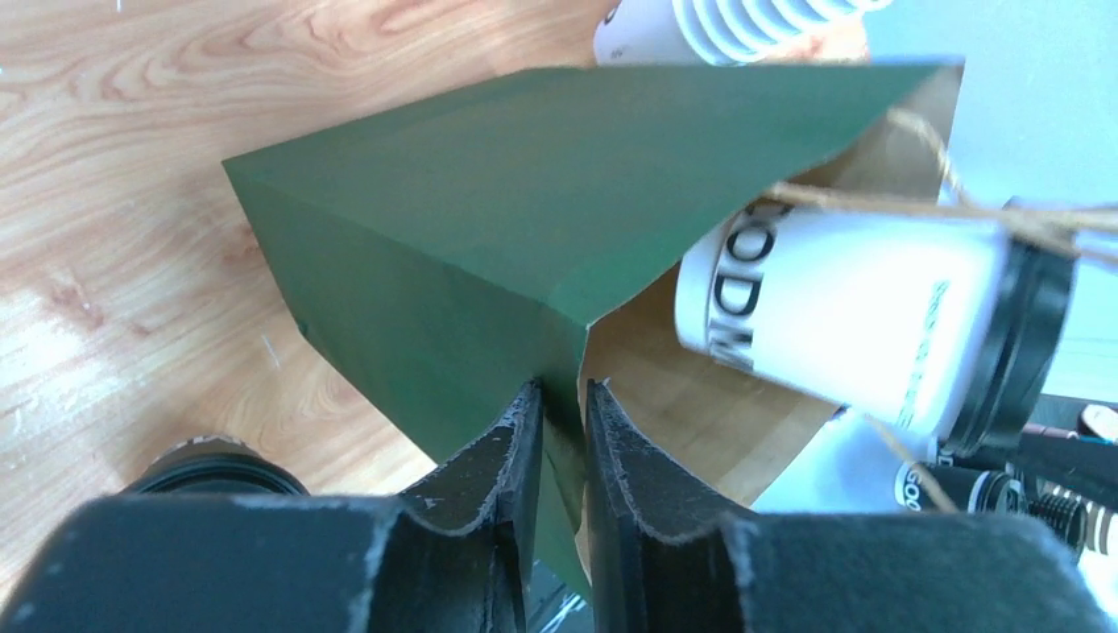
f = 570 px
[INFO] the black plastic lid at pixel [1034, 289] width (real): 2.0 centimetres
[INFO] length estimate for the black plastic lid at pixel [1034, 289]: 6.2 centimetres
